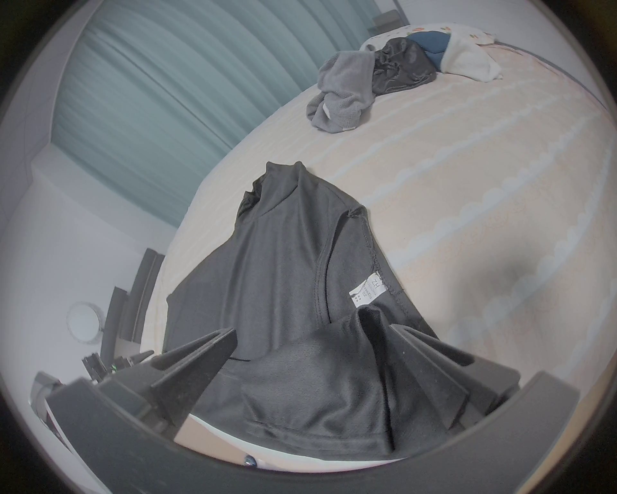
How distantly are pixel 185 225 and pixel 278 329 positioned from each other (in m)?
0.93

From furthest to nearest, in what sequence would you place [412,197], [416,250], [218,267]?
[218,267] → [412,197] → [416,250]

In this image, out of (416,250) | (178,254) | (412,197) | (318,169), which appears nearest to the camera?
(416,250)

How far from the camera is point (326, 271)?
16.6cm

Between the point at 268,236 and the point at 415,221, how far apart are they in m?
0.20

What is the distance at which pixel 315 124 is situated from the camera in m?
0.31

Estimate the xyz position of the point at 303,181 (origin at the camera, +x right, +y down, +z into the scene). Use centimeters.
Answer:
(-0.7, -10.1, 24.8)

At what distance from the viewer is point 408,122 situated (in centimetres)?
19.5

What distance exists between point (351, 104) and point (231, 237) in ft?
1.13

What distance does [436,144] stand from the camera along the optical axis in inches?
6.02

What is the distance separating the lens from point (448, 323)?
9.0cm

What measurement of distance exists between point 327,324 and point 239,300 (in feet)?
0.49

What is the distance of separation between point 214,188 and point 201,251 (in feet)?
1.46

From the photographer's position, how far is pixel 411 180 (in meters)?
0.16

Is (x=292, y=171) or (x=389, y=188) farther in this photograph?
(x=292, y=171)

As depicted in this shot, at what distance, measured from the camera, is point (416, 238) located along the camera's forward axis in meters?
0.13

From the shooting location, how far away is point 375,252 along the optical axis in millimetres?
146

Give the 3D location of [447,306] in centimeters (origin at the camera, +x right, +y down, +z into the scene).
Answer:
(10.2, 4.3, 9.6)

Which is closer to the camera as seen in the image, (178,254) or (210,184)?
(178,254)

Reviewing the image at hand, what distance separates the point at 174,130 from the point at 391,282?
195.7cm

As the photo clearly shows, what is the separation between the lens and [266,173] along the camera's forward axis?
359 mm

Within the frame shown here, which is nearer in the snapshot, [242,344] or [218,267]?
[242,344]

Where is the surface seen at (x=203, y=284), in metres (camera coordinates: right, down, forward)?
(-0.221, 0.079, 0.314)
